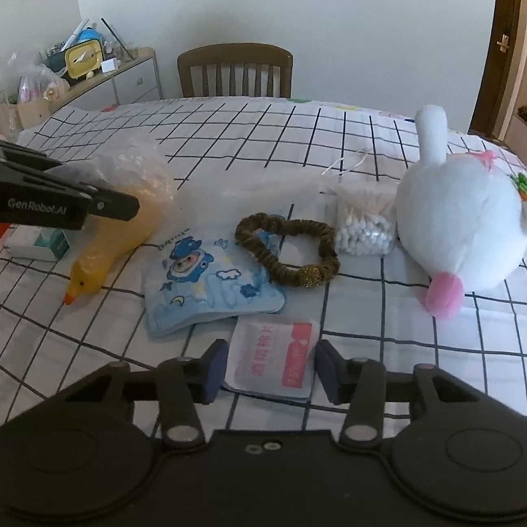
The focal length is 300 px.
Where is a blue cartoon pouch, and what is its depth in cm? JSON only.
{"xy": [199, 277], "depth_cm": 19.5}
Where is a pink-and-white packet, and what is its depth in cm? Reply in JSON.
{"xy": [271, 348], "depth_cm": 16.7}
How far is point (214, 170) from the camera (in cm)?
30.2
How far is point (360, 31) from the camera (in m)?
0.769
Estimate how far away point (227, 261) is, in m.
0.208
